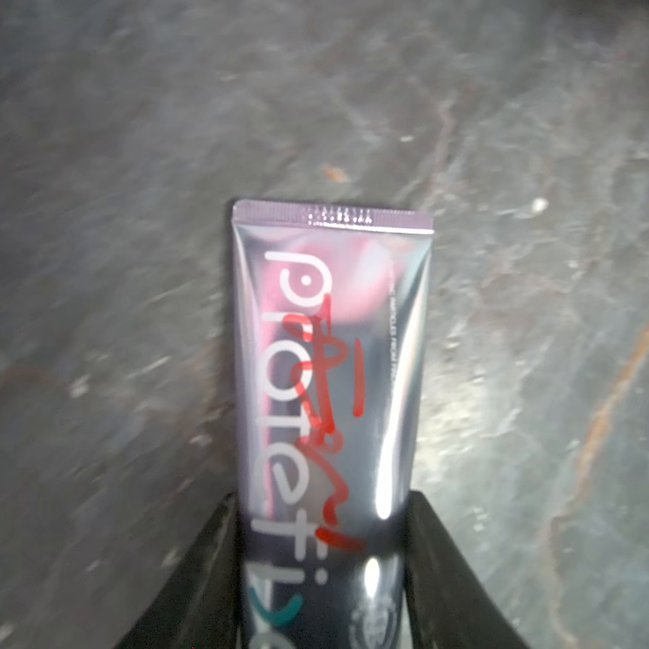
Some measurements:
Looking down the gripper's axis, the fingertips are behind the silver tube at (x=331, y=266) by 3.1 cm.
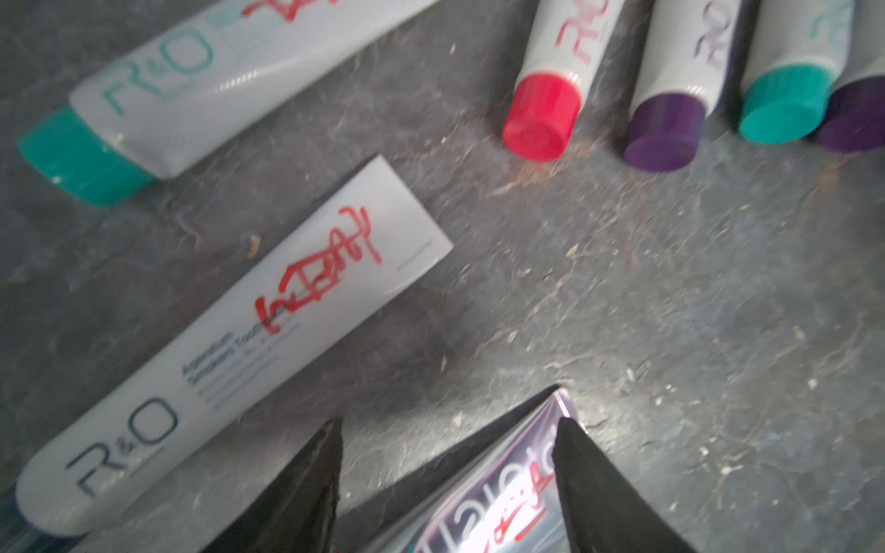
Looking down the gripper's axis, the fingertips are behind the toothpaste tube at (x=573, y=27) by 8.5 cm.
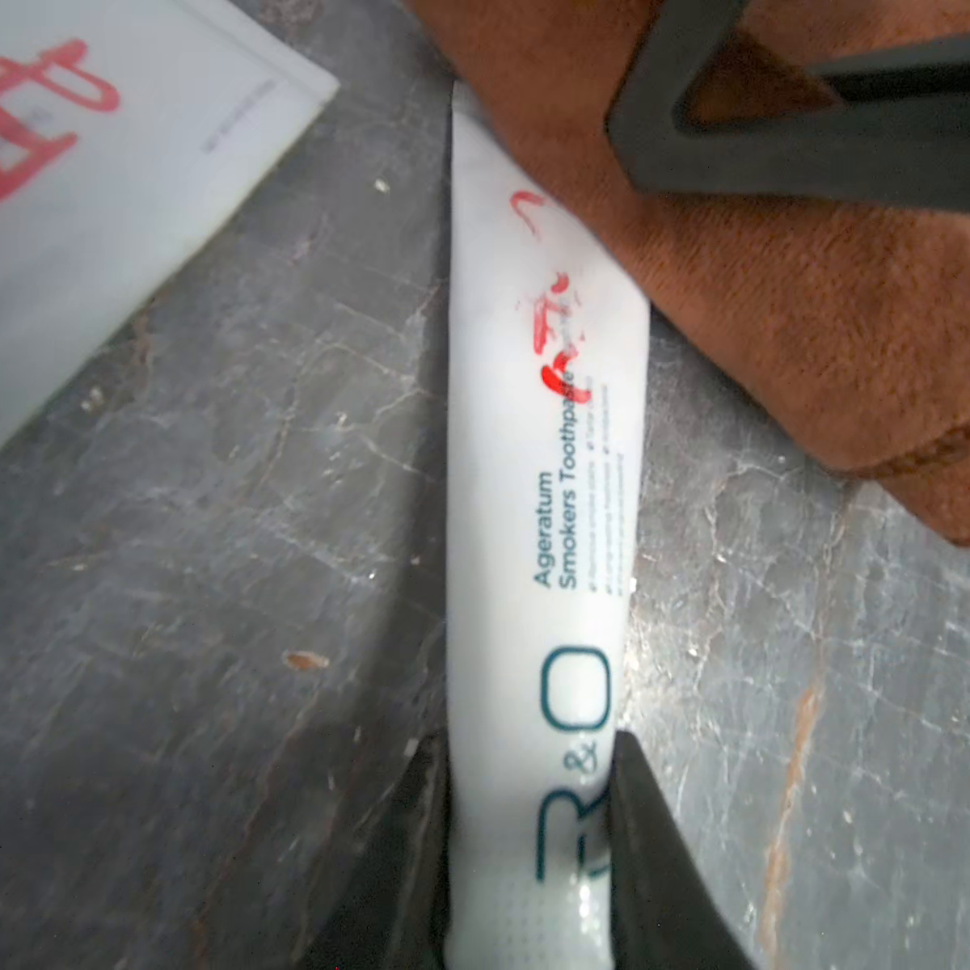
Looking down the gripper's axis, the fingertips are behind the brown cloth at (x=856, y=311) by 4.3 cm.
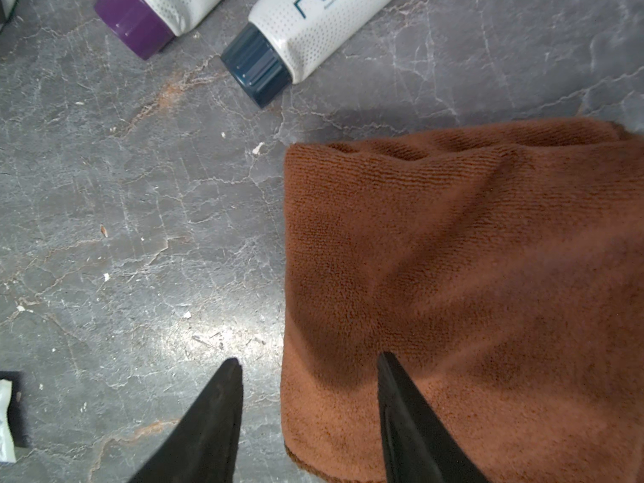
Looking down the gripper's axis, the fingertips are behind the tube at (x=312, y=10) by 7.0 cm.
